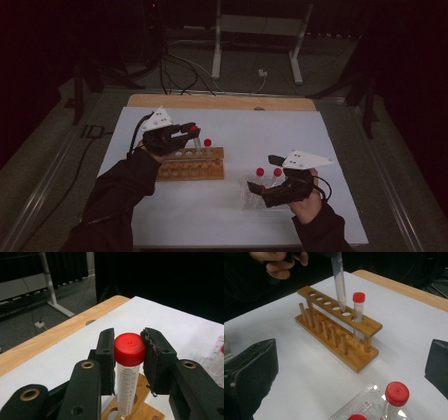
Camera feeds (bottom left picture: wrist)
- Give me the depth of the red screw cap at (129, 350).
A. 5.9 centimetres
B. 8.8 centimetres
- B.
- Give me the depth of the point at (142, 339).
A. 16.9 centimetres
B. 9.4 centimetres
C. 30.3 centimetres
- B.
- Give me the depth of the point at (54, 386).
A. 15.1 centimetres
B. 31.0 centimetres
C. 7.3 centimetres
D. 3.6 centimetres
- B.
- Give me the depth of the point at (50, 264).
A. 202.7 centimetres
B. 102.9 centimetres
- A.
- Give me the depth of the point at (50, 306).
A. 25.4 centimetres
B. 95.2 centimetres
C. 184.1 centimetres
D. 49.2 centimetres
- C.
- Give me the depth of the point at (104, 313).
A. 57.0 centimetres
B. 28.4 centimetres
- A.
